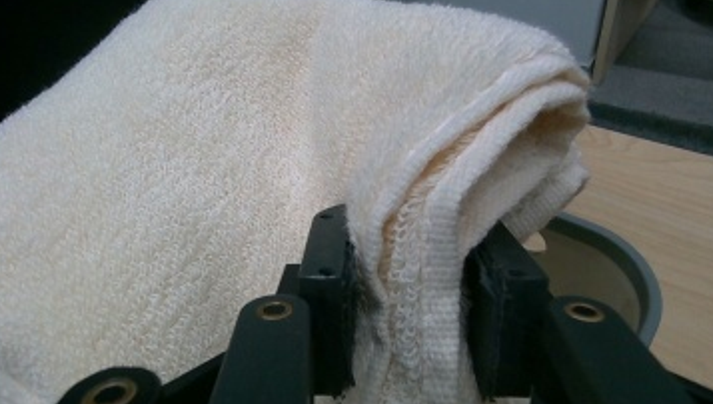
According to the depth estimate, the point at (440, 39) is 8cm from the camera.
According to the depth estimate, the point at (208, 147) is 11cm from the camera.
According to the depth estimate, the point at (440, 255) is 7cm from the camera.
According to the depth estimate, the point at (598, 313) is 7cm from the camera.
